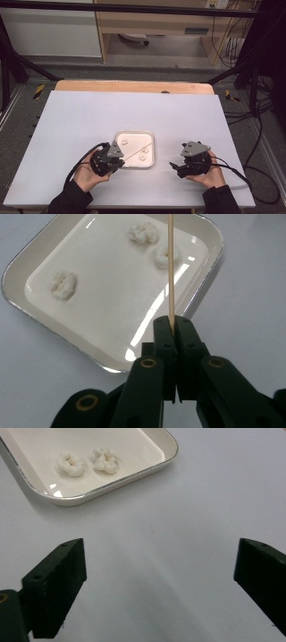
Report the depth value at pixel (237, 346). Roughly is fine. Roughly 15 cm from the viewpoint.
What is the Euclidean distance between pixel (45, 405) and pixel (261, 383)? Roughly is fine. 16 cm
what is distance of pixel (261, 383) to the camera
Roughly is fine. About 14 cm.
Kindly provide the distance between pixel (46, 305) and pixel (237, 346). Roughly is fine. I get 16 cm.
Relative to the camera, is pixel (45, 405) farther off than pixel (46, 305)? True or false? False.
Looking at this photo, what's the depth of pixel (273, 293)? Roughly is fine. Around 16 cm.
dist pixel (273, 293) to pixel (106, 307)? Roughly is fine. Around 14 cm.
